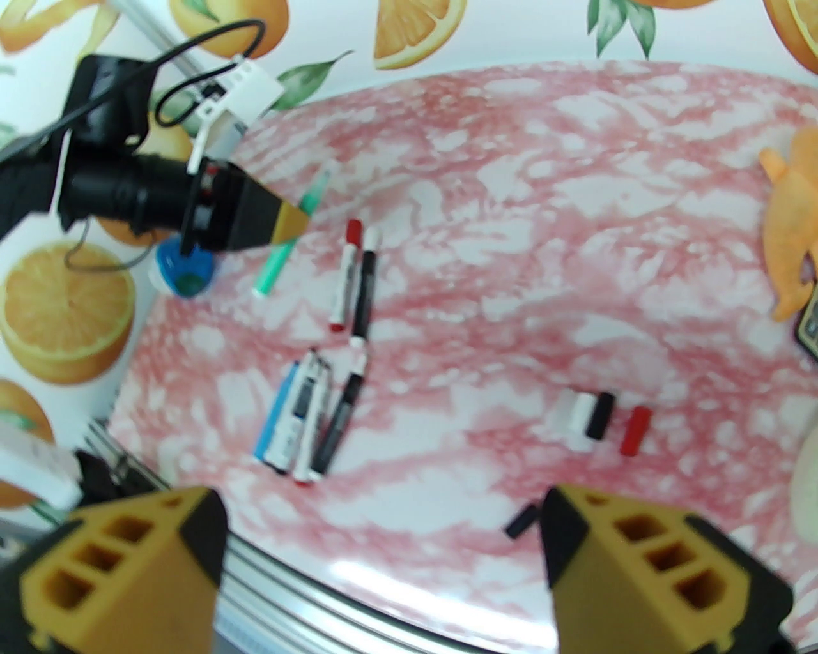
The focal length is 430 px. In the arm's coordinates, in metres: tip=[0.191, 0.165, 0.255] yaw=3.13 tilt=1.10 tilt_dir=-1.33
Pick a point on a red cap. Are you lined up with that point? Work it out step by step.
Red cap: at (353, 228)
Spot straight below the gripper: (534, 525)
Offset right in the picture ≈ -0.154 m
Offset up in the picture ≈ 0.338 m
Picture right, in the arm's axes = (cos(yaw), sin(yaw)) = (cos(3.13), sin(3.13)) = (-1.000, 0.012)
Picture up, in the arm's axes = (-sin(yaw), cos(yaw)) = (-0.012, -1.000)
Move = offset right * picture right + offset up * picture up = -0.154 * (-1.000, 0.012) + 0.338 * (-0.012, -1.000) = (0.150, -0.340) m
Goal = tip + move = (0.191, 0.165) + (0.150, -0.340) = (0.341, -0.175) m
Distance to move = sqrt(0.150^2 + (-0.340)^2) = 0.372 m
Lined up (within 0.02 m)? 0.372 >= 0.02, so no
